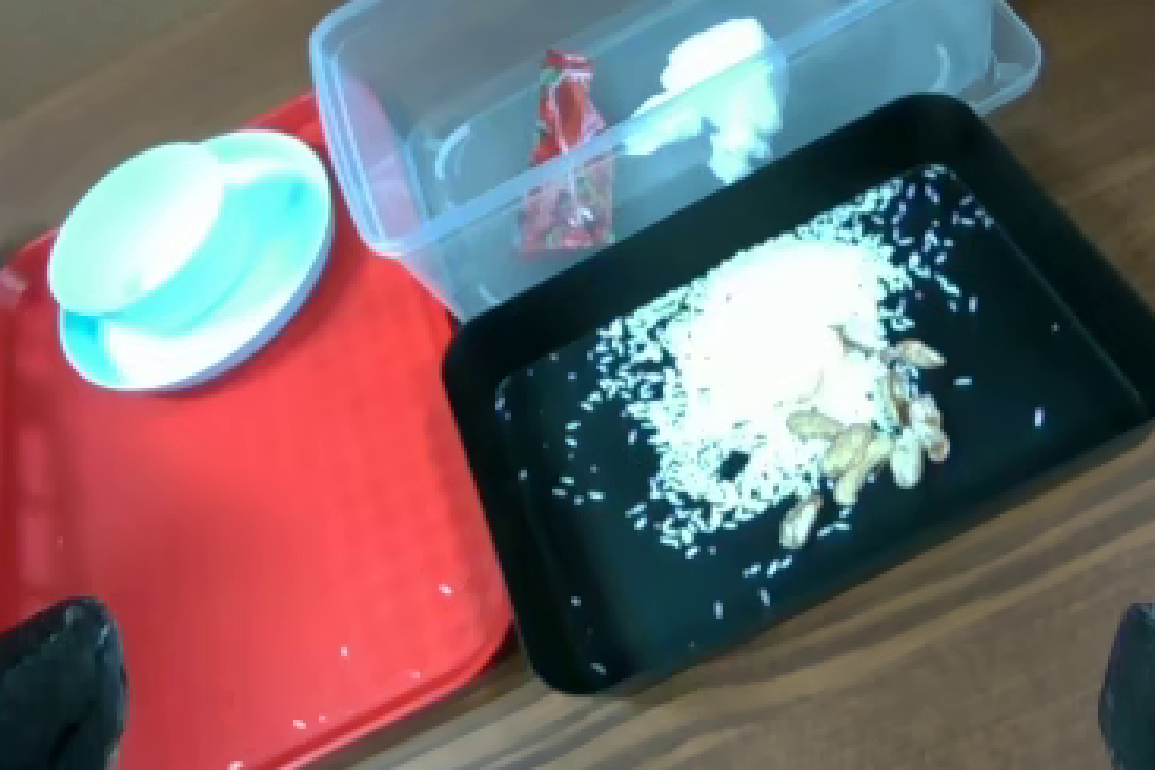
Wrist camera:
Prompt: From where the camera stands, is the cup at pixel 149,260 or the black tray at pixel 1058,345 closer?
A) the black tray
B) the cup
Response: A

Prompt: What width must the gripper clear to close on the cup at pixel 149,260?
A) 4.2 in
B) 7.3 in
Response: A

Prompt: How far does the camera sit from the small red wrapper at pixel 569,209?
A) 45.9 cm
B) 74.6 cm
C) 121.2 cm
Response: A

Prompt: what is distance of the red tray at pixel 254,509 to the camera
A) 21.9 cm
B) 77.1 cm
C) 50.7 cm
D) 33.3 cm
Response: C

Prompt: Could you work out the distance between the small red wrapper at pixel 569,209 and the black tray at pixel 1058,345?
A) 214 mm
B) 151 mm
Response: A

